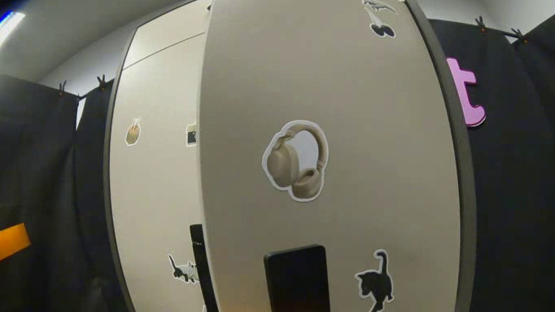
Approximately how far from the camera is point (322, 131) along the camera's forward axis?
150 millimetres

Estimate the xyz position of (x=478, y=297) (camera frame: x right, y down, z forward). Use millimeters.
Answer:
(589, 436, 477)

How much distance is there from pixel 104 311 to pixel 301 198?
3.349 ft

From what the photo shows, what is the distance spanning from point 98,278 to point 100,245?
14.3 centimetres

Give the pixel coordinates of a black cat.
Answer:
[377, 285]

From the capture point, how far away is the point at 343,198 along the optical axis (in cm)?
14.2

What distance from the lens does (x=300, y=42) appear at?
0.165 metres

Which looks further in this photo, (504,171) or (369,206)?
(504,171)

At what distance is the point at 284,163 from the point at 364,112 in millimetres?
65

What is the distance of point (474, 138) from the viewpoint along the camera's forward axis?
23.71 inches

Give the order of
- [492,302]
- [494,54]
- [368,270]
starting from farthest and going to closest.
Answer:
[494,54]
[492,302]
[368,270]

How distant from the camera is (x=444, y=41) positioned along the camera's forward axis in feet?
2.124

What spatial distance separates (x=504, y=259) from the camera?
1.560 feet

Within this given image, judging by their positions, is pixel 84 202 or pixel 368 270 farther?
pixel 84 202

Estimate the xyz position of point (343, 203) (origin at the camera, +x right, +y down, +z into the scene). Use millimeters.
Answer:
(38, 30, 141)

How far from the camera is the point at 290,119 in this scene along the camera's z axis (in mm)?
151

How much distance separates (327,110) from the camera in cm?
15.4

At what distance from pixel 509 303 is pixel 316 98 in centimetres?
88.0
